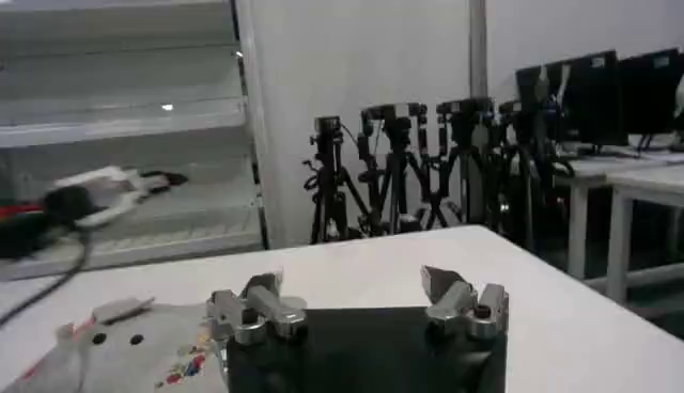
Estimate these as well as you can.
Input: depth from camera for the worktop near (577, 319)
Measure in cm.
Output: roughly 40.6 cm
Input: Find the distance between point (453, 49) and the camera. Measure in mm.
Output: roughly 1736 mm
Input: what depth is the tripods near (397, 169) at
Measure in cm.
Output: roughly 129.4 cm
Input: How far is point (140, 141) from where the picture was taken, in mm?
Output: roughly 1338 mm
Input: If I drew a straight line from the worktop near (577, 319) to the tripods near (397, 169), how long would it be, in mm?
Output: roughly 929 mm
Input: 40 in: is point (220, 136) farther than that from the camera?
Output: yes
